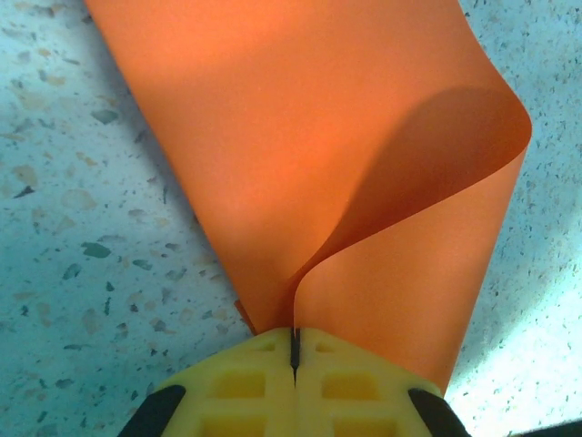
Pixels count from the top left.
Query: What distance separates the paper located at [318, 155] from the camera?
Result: About 90 millimeters from the camera.
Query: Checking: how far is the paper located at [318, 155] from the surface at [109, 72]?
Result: About 49 millimeters, straight-line.
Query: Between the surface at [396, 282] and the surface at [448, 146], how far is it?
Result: That's roughly 47 millimeters.
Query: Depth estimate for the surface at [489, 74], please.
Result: 116 millimeters.
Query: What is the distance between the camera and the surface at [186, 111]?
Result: Its depth is about 72 millimeters.
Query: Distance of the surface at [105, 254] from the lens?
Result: Somewhere near 72 millimeters.
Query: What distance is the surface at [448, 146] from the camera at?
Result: Maybe 112 millimeters.
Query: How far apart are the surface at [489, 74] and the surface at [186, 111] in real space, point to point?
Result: My estimate is 101 millimeters.
